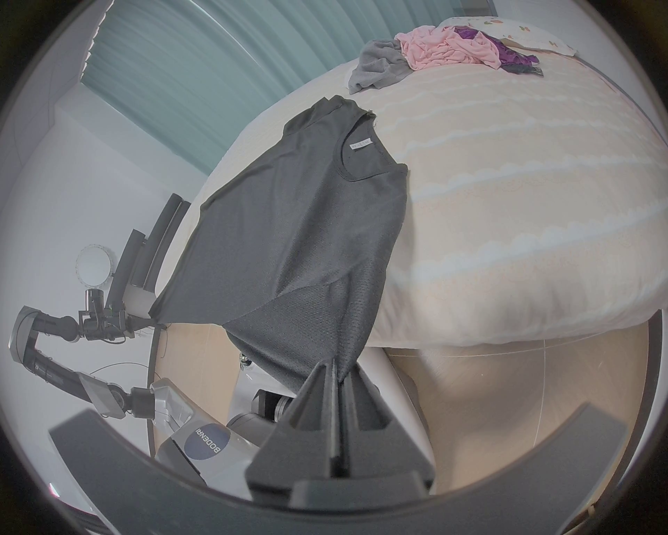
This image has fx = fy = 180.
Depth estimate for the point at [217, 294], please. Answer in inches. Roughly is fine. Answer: ~10 inches
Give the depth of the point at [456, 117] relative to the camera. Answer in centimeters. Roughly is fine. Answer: ~17 centimeters
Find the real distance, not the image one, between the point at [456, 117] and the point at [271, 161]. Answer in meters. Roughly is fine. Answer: ~0.34 meters
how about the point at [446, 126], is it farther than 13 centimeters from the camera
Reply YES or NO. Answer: YES
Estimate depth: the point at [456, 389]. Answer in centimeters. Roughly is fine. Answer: ~37 centimeters
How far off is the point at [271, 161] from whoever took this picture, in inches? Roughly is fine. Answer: ~13 inches
